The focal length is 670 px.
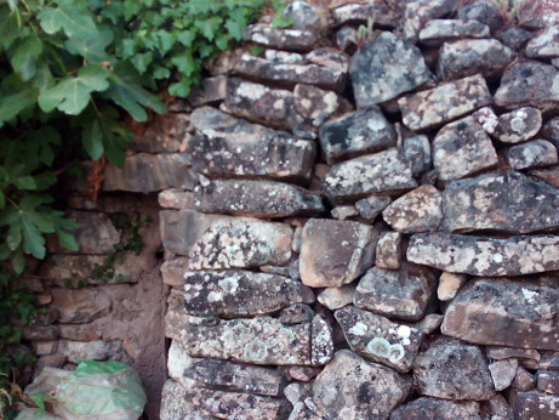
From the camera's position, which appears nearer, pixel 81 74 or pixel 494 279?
pixel 494 279

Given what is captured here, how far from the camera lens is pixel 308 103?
2.58m

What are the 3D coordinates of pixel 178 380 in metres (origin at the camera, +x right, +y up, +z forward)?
(-0.43, -0.73, 2.87)

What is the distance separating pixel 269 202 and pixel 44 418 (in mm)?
1701

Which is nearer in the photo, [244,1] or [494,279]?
[494,279]

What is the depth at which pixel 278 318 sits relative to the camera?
254 cm

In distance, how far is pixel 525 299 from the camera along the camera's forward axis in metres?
2.23

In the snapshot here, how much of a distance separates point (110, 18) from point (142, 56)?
0.80 ft

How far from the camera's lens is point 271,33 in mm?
2636

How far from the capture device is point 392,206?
2.40 m

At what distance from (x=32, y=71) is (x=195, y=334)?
1.21 m

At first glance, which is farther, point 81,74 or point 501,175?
point 81,74

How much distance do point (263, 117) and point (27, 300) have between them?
66.6 inches

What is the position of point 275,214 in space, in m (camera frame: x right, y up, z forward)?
(-0.01, -0.02, 2.58)

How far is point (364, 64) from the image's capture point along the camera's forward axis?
2.52 m

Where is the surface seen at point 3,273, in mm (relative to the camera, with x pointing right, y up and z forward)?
(-1370, -323, 3433)

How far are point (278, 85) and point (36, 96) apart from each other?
3.32 ft

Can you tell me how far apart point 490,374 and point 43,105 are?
1.94 metres

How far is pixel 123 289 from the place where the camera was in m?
3.58

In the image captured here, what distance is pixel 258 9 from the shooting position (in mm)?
2727

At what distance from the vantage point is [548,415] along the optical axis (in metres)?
2.19
